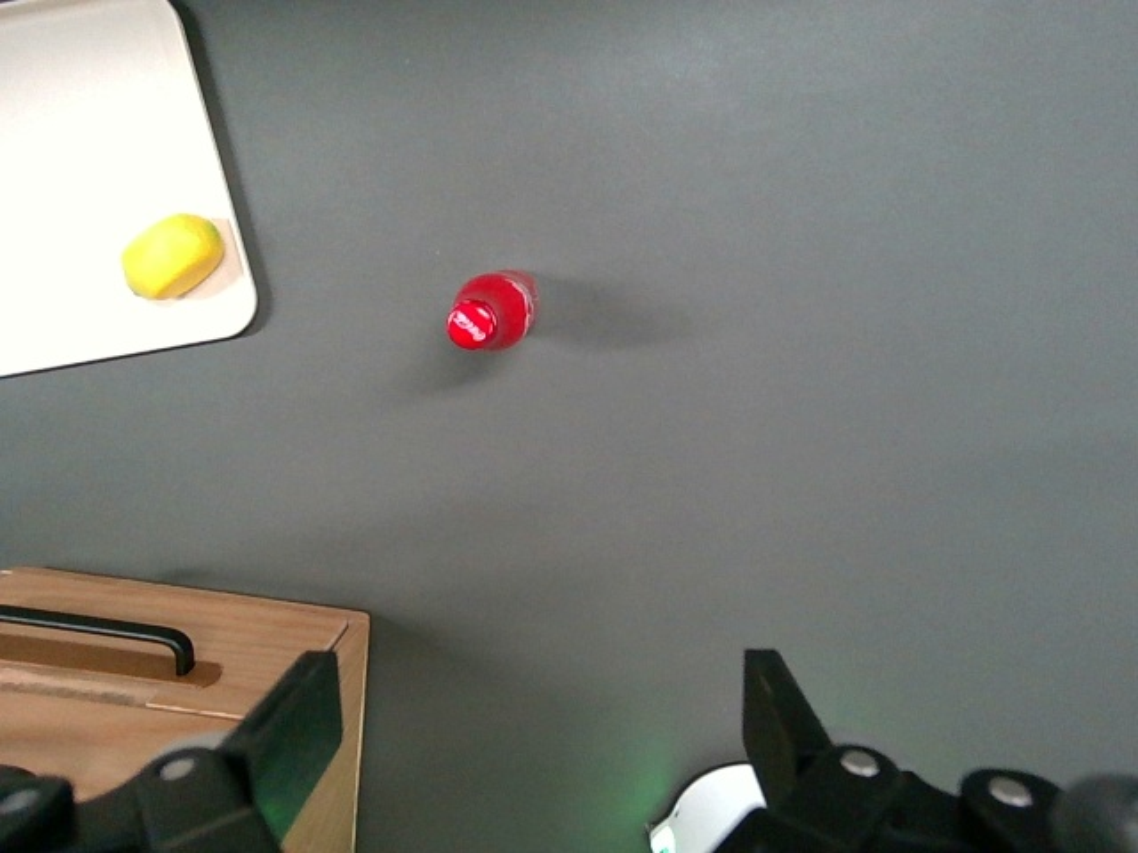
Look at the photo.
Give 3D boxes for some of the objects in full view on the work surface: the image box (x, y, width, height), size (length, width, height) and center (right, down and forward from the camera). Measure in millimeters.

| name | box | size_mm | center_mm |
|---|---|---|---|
| red bottle | [446, 270, 93, 80] | [46, 45, 149] | [-48, -85, 485] |

